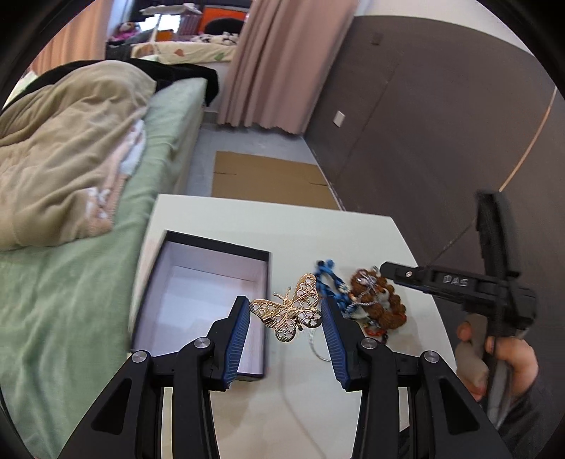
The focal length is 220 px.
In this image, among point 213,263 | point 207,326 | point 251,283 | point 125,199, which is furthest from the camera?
point 125,199

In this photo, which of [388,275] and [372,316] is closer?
[388,275]

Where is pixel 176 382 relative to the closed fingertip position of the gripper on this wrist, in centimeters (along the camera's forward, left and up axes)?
(-7.7, 3.4, -0.9)

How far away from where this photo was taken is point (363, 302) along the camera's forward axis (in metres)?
0.247

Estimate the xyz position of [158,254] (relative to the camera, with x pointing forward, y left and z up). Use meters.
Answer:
(0.169, 0.111, -0.007)

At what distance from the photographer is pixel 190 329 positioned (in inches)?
7.44

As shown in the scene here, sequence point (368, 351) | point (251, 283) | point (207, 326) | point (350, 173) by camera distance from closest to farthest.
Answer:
point (368, 351), point (207, 326), point (251, 283), point (350, 173)

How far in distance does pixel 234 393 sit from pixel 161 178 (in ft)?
1.212

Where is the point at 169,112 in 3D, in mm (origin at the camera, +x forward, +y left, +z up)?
(490, 342, 397)

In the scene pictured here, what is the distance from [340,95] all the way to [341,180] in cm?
60.4

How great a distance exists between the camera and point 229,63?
105.4 centimetres

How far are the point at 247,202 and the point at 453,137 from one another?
734mm

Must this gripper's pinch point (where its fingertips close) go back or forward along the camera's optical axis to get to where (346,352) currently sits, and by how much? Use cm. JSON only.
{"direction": "back", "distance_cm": 5.7}

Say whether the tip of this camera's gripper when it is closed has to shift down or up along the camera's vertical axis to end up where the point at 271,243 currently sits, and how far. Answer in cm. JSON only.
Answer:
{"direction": "up", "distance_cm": 3.8}

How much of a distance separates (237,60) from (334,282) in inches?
56.69

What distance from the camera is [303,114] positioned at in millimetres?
1410

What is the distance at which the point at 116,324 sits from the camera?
16.7 cm

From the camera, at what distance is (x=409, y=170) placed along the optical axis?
72.5 centimetres

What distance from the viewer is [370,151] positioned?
939 millimetres

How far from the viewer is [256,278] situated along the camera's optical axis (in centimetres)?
23.4

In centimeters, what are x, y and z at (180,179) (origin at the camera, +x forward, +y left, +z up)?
(61.7, 33.1, 21.1)

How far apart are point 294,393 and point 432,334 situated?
240mm

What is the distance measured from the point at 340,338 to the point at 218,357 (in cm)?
4.9

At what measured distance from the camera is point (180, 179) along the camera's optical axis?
586 mm

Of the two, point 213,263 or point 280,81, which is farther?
point 280,81

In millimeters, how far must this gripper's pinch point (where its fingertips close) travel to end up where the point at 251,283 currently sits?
116

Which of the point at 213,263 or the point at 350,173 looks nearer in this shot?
the point at 213,263
